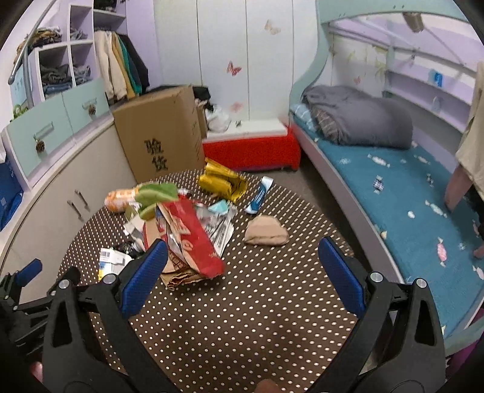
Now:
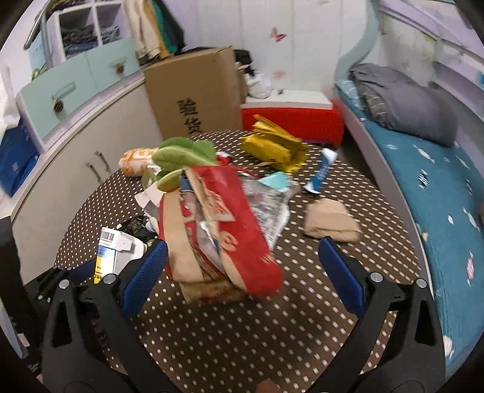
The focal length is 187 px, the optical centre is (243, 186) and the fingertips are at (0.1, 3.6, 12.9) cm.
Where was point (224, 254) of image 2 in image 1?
[184, 251]
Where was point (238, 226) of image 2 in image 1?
[193, 236]
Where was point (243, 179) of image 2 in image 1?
[196, 208]
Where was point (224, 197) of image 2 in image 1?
[183, 220]
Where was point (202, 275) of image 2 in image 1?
[173, 266]
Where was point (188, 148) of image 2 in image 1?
[158, 190]
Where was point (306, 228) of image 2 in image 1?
[245, 238]
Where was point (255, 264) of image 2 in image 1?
[205, 258]
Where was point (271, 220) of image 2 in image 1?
[217, 233]
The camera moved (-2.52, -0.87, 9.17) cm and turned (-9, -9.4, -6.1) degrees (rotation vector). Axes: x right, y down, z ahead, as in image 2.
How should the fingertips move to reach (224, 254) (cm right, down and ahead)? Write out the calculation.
Same point in image 1: (184, 251)
Lens distortion: too large to triangulate
Depth ≈ 11.3 cm
Right of the camera ≈ -1.2 cm
Down from the camera ≈ 4.3 cm
From the fingertips = (right, down, depth) - fingertips = (-1.2, 4.3, 11.3) - (0.1, 3.6, 12.9) = (-1.3, 0.7, -1.6) cm
Between the fingers? yes
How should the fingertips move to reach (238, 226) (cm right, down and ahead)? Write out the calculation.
Same point in image 1: (193, 236)
Lens distortion: too large to triangulate
Depth ≈ 13.6 cm
Right of the camera = (x - centre x) × depth / focal length = (238 - 243) × 13.6 / 187 = -0.4 cm
Down from the camera = (y - centre y) × depth / focal length = (226 - 186) × 13.6 / 187 = 2.9 cm
From the fingertips = (right, down, depth) - fingertips = (-0.4, 2.9, 13.6) - (0.1, 3.6, 12.9) = (-0.5, -0.7, 0.7) cm
Between the fingers? maybe
